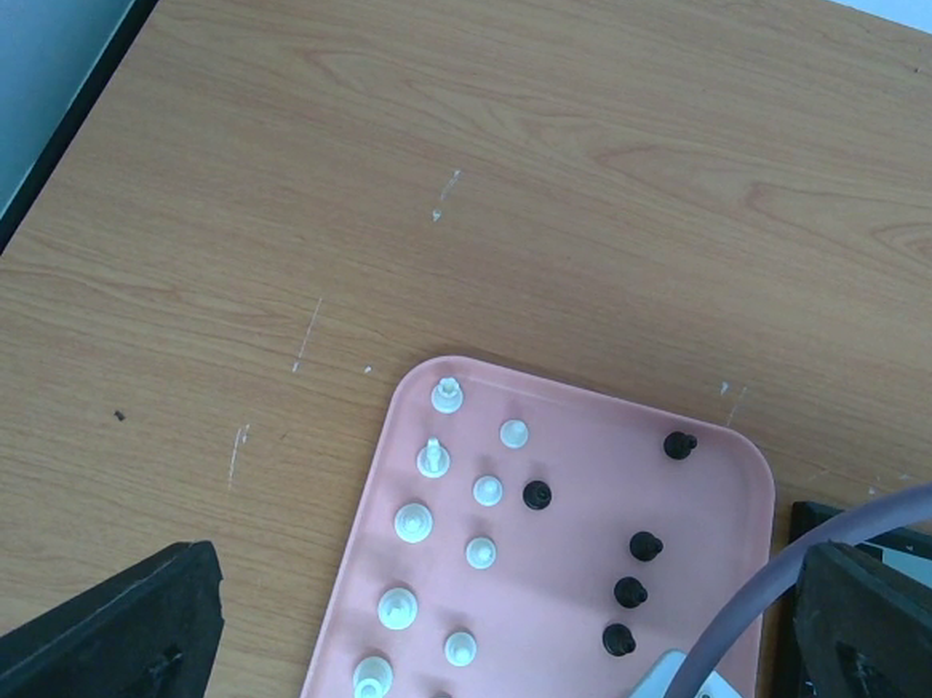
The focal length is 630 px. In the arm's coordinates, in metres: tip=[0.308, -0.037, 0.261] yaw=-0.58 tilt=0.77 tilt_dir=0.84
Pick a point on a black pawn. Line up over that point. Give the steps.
Black pawn: at (630, 593)
Spot straight below the gripper: (443, 570)
Gap right in the image ~ 0.097 m
Gap up in the image ~ -0.012 m
Image right, in the arm's axes = (cos(yaw), sin(yaw)) = (cos(-0.58), sin(-0.58)) = (0.836, -0.548)
Image up, in the arm's axes = (-sin(yaw), cos(yaw)) = (0.548, 0.836)
Move = gap right * image right + gap up * image up = 0.097 * (0.836, -0.548) + (-0.012) * (0.548, 0.836) = (0.075, -0.063) m
Goal = tip + move = (0.308, -0.037) + (0.075, -0.063) = (0.383, -0.100) m
Length of the move = sqrt(0.075**2 + (-0.063)**2) = 0.098 m
Already lined up (within 0.02 m)? 0.098 >= 0.02, so no
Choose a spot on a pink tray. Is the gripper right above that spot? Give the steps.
Pink tray: at (541, 676)
Spot straight below the gripper: (443, 570)
Gap right in the image ~ 0.050 m
Gap up in the image ~ -0.051 m
Image right, in the arm's axes = (cos(yaw), sin(yaw)) = (cos(-0.58), sin(-0.58)) = (0.836, -0.548)
Image up, in the arm's axes = (-sin(yaw), cos(yaw)) = (0.548, 0.836)
Move = gap right * image right + gap up * image up = 0.050 * (0.836, -0.548) + (-0.051) * (0.548, 0.836) = (0.014, -0.070) m
Goal = tip + move = (0.308, -0.037) + (0.014, -0.070) = (0.322, -0.107) m
Length of the move = sqrt(0.014**2 + (-0.070)**2) = 0.071 m
Lined up (within 0.02 m)? 0.071 >= 0.02, so no
